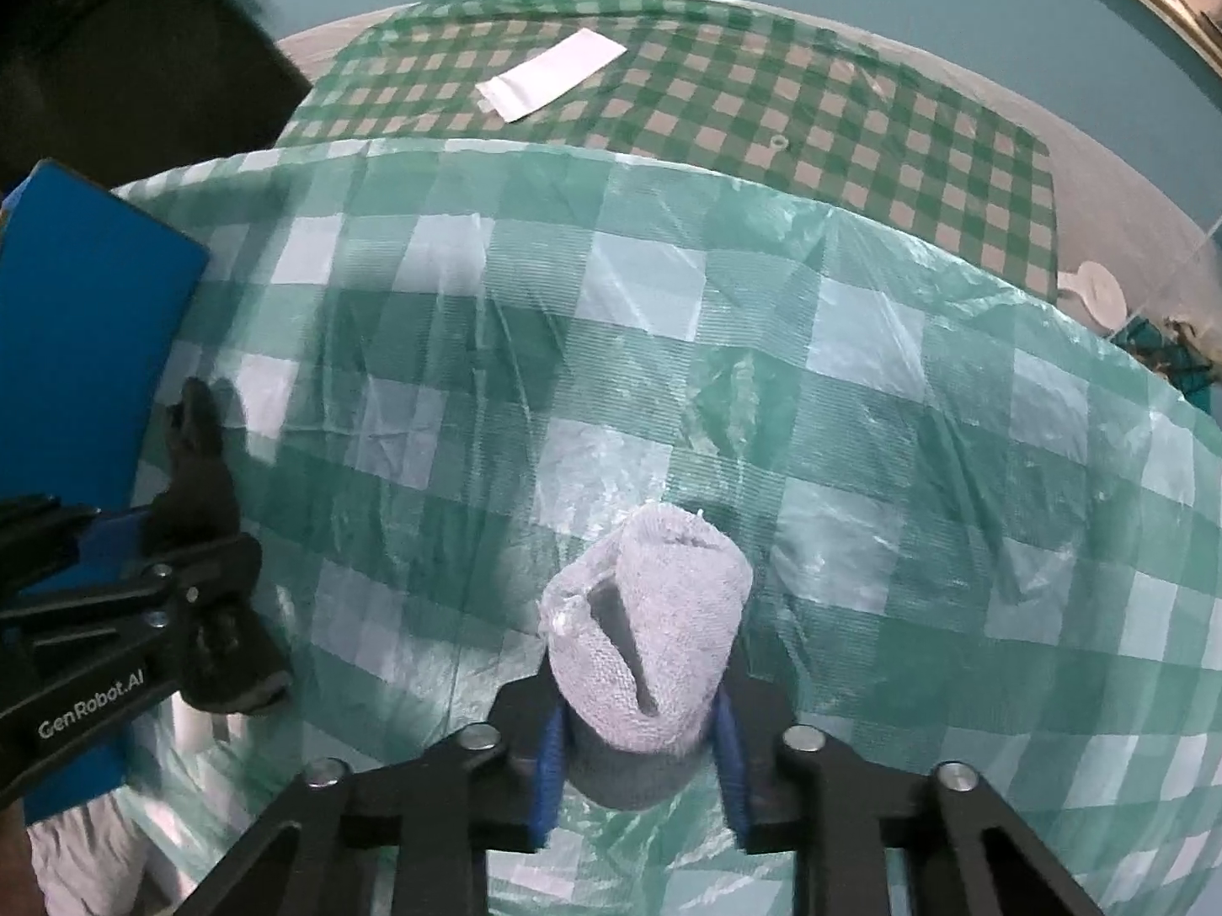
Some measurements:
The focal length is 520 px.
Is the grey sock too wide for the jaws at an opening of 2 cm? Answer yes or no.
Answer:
yes
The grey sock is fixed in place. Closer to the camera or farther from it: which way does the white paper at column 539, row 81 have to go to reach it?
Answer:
closer
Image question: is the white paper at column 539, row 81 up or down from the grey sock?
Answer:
up
